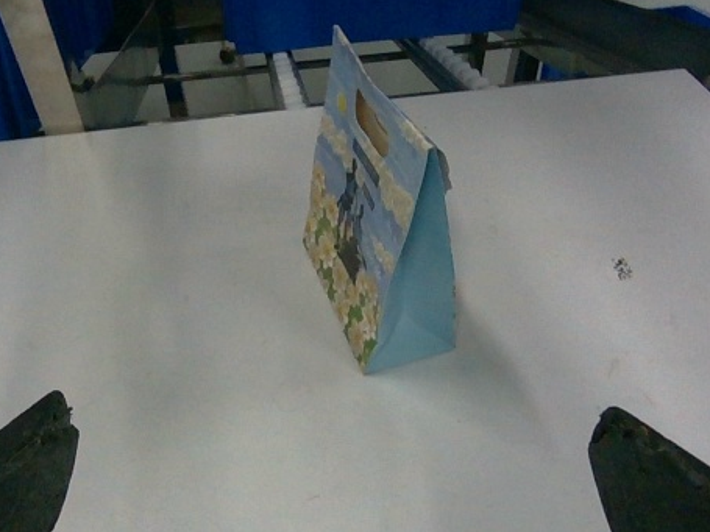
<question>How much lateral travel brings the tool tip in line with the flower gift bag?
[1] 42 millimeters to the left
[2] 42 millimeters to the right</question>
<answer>2</answer>
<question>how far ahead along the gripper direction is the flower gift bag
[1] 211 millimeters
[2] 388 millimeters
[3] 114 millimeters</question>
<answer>1</answer>
